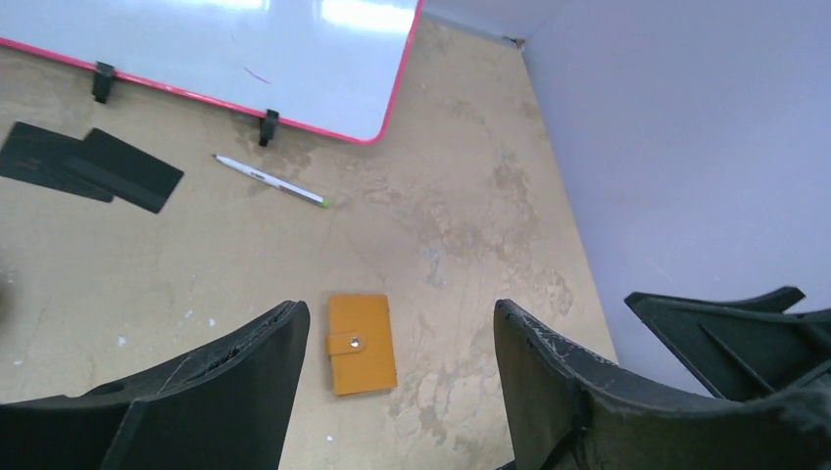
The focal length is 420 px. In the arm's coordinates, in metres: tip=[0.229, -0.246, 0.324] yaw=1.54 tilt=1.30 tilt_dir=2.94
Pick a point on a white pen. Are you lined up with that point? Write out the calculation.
White pen: pixel (229, 162)
Spot straight below the gripper: (232, 381)
Offset right in the image ≈ -0.043 m
Offset up in the image ≈ 0.222 m
Image right, in the arm's axes = (cos(yaw), sin(yaw)) = (cos(1.54), sin(1.54)) = (0.031, 1.000)
Image up, in the arm's axes = (-sin(yaw), cos(yaw)) = (-1.000, 0.031)
Move = offset right × image right + offset up × image up = -0.043 × (0.031, 1.000) + 0.222 × (-1.000, 0.031) = (-0.223, -0.036) m
Goal = tip + move = (0.229, -0.246) + (-0.223, -0.036) = (0.006, -0.282) m
Distance to move = √((-0.223)² + (-0.036)²) = 0.226 m
Lined up (within 0.02 m)? 0.226 ≥ 0.02, so no
